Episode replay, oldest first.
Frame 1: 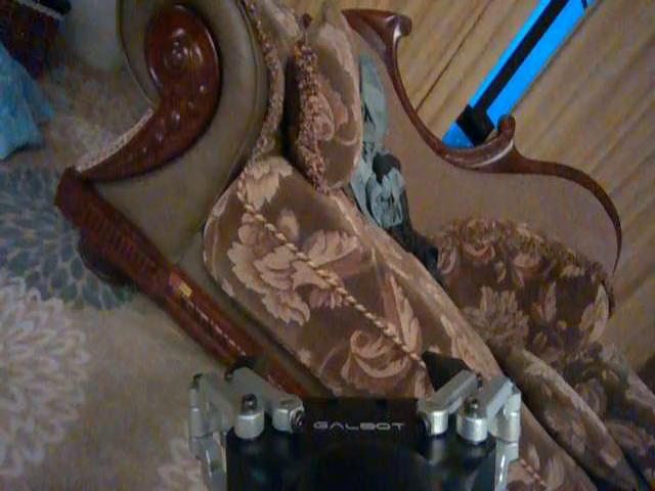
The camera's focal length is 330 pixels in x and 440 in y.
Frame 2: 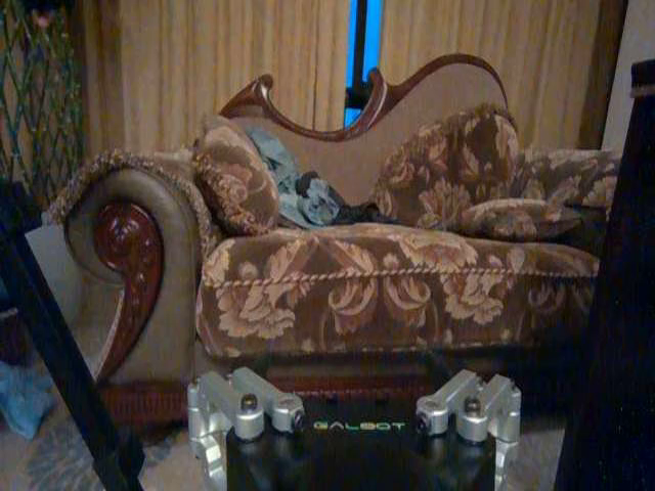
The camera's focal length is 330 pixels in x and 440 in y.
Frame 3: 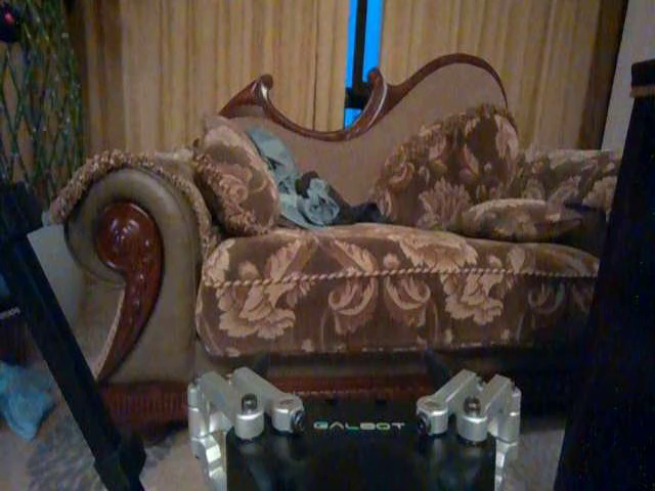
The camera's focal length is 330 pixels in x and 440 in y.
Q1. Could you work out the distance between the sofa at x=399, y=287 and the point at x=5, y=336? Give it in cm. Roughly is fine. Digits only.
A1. 128

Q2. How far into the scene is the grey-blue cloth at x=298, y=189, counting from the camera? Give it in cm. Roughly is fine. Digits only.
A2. 144

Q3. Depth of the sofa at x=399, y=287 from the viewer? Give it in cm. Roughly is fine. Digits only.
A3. 90

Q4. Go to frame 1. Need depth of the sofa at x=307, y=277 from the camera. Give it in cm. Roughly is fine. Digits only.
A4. 66

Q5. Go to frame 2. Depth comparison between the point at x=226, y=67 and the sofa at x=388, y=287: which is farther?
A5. point at x=226, y=67

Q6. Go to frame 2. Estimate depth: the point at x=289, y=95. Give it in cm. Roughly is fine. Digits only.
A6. 218

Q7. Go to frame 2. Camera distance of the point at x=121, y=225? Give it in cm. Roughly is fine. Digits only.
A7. 81

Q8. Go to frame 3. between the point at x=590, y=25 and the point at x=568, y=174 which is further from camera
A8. point at x=590, y=25

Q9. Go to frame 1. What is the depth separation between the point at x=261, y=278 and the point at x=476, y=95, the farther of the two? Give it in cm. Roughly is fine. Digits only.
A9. 136

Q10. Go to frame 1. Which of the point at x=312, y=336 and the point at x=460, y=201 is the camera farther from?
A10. point at x=460, y=201

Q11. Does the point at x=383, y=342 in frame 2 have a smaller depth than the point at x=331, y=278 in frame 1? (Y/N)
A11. N

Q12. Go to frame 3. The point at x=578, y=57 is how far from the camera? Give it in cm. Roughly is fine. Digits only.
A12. 267

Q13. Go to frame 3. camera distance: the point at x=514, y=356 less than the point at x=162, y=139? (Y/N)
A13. Y

